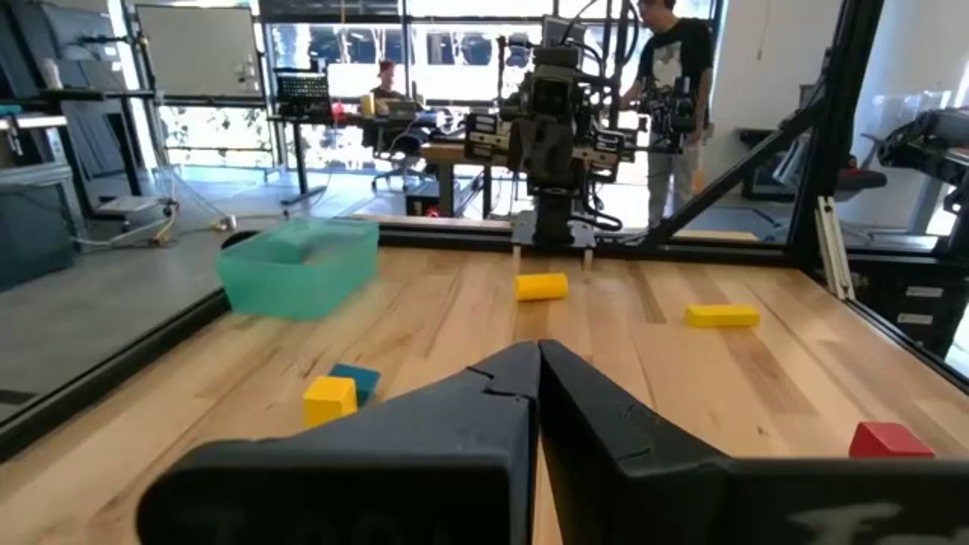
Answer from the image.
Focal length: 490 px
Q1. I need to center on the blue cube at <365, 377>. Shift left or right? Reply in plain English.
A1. In the photo, the blue cube at <365, 377> is found to the left of the gripper.

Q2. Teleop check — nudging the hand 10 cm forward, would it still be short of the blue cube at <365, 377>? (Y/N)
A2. Y

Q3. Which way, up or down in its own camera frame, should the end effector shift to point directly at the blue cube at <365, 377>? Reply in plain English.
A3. In my own camera frame, to point at the blue cube at <365, 377> I have to go down.

